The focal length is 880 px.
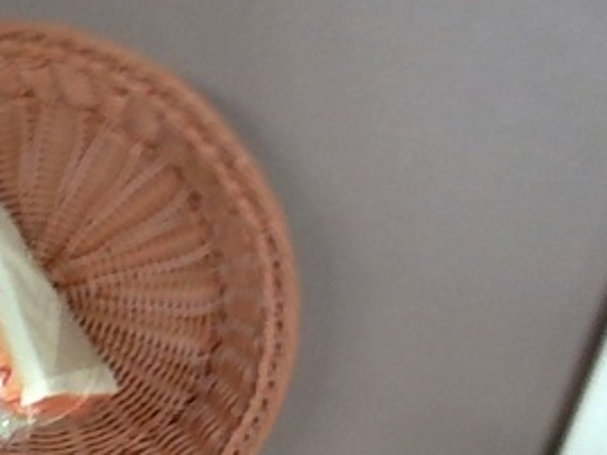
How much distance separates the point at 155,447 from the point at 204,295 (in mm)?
95

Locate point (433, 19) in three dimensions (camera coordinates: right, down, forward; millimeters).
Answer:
(67, -109, 481)

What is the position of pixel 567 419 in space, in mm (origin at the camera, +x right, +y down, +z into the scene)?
(153, 114, 535)

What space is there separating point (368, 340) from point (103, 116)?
197 millimetres

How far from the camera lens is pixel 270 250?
440 millimetres

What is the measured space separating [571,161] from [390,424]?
0.591 feet

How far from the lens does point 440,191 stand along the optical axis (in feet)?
1.64

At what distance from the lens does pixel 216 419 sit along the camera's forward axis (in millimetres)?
478

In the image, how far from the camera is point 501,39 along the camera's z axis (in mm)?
487

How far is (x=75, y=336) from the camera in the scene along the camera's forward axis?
443 millimetres

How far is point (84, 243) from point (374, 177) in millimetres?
163

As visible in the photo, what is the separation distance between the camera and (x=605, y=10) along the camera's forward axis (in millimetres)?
489

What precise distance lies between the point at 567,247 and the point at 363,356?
0.13 meters

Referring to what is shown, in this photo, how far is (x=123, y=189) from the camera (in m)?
0.47

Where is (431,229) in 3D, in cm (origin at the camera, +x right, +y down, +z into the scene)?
(7.0, 0.2, 50.4)

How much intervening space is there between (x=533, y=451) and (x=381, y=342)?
116 millimetres

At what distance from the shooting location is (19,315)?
386 millimetres

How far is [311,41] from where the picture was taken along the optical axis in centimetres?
47.7
